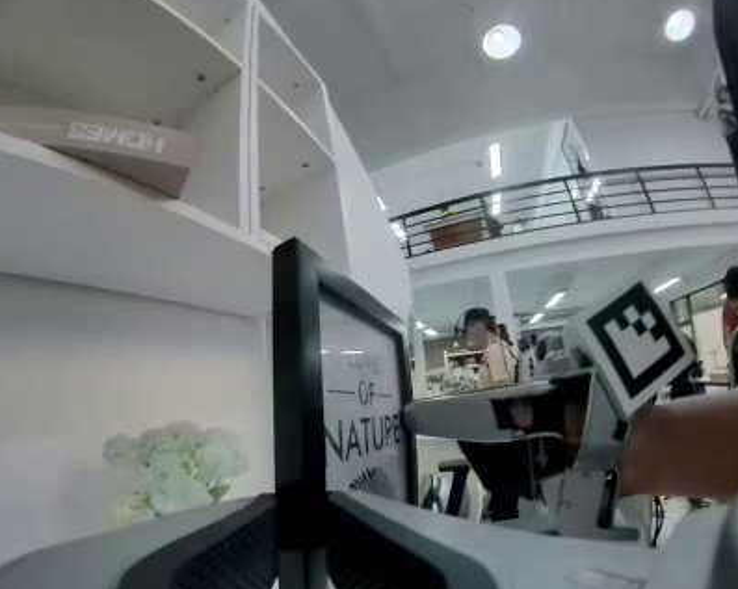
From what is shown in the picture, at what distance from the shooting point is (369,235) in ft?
5.302

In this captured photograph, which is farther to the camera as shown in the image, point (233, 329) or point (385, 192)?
point (385, 192)

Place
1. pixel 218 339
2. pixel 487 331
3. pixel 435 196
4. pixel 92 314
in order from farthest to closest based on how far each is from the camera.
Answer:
pixel 435 196
pixel 487 331
pixel 218 339
pixel 92 314

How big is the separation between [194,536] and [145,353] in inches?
17.00

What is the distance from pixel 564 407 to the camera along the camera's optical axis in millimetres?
152

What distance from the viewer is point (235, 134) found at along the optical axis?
33.6cm

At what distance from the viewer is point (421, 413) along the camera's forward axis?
0.599 feet

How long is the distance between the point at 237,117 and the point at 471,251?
4347mm

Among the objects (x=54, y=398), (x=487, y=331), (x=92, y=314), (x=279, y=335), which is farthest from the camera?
(x=487, y=331)

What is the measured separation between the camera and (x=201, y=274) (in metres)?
0.345

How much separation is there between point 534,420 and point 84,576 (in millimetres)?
215

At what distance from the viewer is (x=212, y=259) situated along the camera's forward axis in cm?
31.3

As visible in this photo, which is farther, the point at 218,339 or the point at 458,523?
the point at 218,339

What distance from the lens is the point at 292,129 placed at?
1.708 ft

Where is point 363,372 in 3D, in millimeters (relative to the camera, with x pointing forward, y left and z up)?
(143, 2, -40)

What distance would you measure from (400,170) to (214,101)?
18.248ft

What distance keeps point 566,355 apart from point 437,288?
4.499 m

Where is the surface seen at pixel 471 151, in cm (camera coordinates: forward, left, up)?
(508.1, -189.4, 261.7)

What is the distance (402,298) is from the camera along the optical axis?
2.080 meters

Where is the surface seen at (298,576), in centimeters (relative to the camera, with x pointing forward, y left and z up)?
(7.5, 2.3, -11.3)

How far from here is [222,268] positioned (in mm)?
343

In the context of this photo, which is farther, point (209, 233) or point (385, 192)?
point (385, 192)

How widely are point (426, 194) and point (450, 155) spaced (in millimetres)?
868
